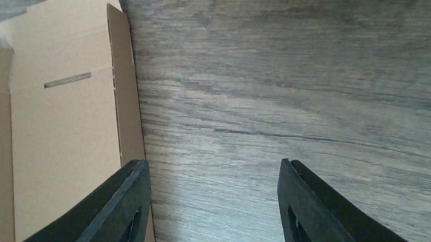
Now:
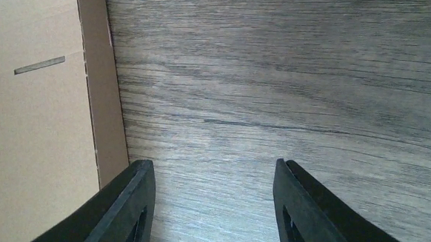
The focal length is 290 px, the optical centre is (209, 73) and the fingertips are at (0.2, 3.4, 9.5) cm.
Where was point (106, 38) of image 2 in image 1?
[129, 57]
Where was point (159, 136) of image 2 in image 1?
[174, 143]
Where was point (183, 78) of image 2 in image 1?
[196, 93]
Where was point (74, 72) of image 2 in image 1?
[99, 86]
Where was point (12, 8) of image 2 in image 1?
[46, 30]
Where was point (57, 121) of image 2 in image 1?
[82, 129]
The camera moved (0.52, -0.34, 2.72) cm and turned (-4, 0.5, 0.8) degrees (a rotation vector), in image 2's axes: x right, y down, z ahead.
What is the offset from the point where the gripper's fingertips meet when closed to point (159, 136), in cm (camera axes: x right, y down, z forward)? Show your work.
Match in image 1: (174, 143)
Lens distortion: small
Corrected for the turn = (174, 143) rotated by (4, -0.5, -0.8) degrees = (173, 122)
Disparity in x = 173 - 159 = 14 px
Pixels from centre = 173 - 209 = -36 px
Depth = (focal length * move right - pixels from centre * move ahead) / disparity = (290 * 0.52 - (-36) * 2.72) / 14 = (150.8 - (-97.92)) / 14 = 248.72 / 14 = 17.8 cm
Right of the camera = (x - centre x) * depth / focal length = (159 - 209) * 17.8 / 290 = -3.1 cm
Down from the camera = (y - centre y) * depth / focal length = (136 - 73) * 17.8 / 290 = 3.9 cm
From the fingertips = (right, down, depth) - fingertips = (-3.1, 3.9, 17.8) - (0.2, 3.4, 9.5) = (-3.3, 0.5, 8.3) cm
Between the fingers? no
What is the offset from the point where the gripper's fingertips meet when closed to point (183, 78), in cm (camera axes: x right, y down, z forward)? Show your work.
Match in image 1: (196, 93)
Lens distortion: small
Corrected for the turn = (196, 93) rotated by (4, -0.5, -0.8) degrees = (194, 73)
Disparity in x = 194 - 183 = 11 px
Pixels from centre = 194 - 209 = -15 px
Depth = (focal length * move right - pixels from centre * move ahead) / disparity = (290 * 0.52 - (-15) * 2.72) / 11 = (150.8 - (-40.8)) / 11 = 191.6 / 11 = 17.4 cm
Right of the camera = (x - centre x) * depth / focal length = (183 - 209) * 17.4 / 290 = -1.6 cm
Down from the camera = (y - centre y) * depth / focal length = (78 - 73) * 17.4 / 290 = 0.3 cm
From the fingertips = (right, down, depth) - fingertips = (-1.6, 0.3, 17.4) - (0.2, 3.4, 9.5) = (-1.8, -3.1, 7.9) cm
Between the fingers? no
